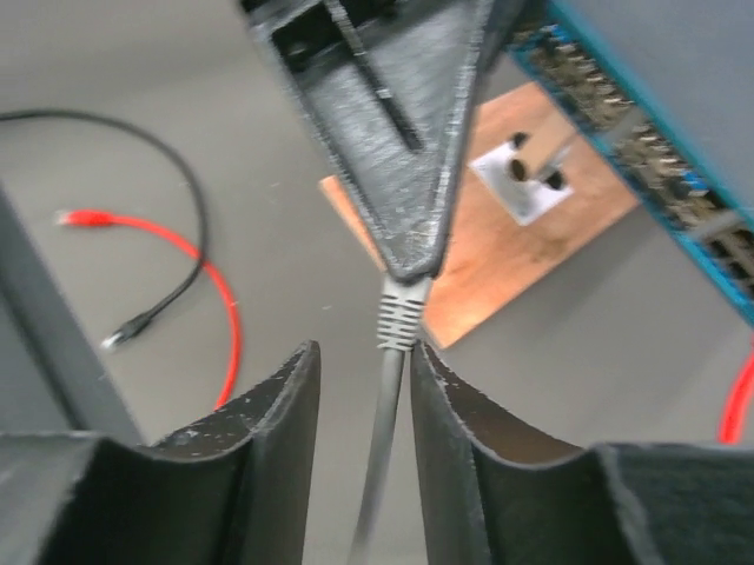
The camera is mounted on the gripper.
In the camera image, which one lacks the other on its right side: the small white block at pixel x=527, y=177 or the grey plug at pixel x=399, y=316? -> The small white block
Turn this photo 90° to the right: does the grey plug at pixel x=399, y=316 end up below or above the small white block at pixel x=527, y=177? -> Above
If an ultrasonic sensor beside the lens pinged both, which echo would return first: the grey plug at pixel x=399, y=316 or the small white block at pixel x=527, y=177? -> The grey plug
